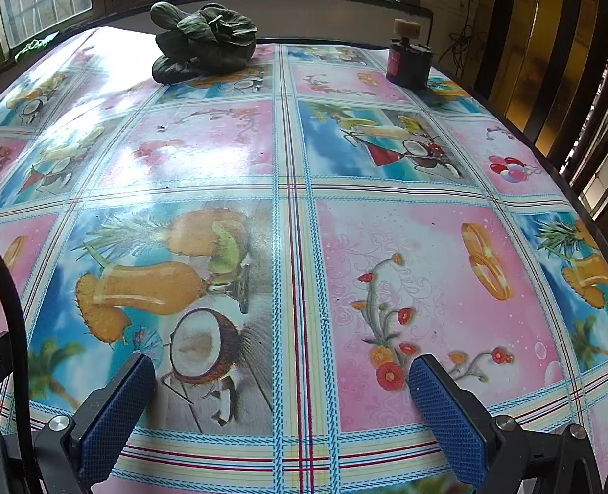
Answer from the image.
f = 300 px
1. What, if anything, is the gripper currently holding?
Nothing; it is empty.
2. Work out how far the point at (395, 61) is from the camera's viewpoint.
12.7 in
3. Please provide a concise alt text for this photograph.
A two-fingered gripper extends over a table with a colourful printed covering, with a leafy green bundle and a small dark bottle at the far side.
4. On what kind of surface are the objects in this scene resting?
They are resting on a table covered with a shiny, patterned tablecloth.
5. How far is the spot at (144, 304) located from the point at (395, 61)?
15.1 in
